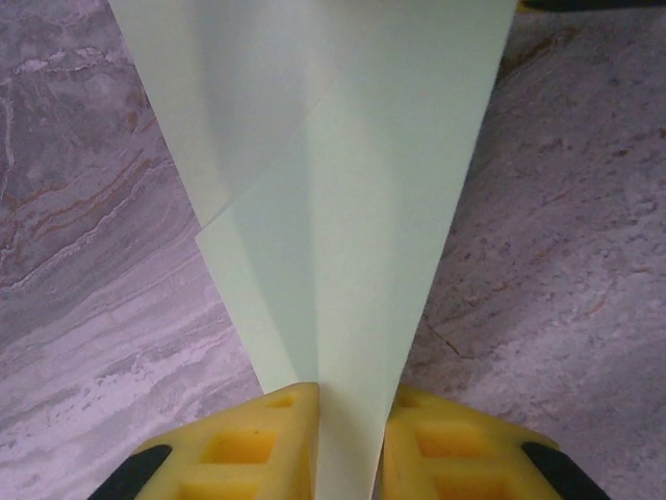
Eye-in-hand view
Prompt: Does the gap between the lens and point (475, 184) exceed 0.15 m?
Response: no

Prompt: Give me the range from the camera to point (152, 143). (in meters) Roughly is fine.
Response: 0.11 m

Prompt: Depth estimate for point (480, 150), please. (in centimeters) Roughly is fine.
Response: 10 cm

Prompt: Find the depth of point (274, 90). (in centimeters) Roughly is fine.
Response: 10 cm

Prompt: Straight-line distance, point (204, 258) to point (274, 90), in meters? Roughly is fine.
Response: 0.05 m

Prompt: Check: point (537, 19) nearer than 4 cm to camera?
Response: no

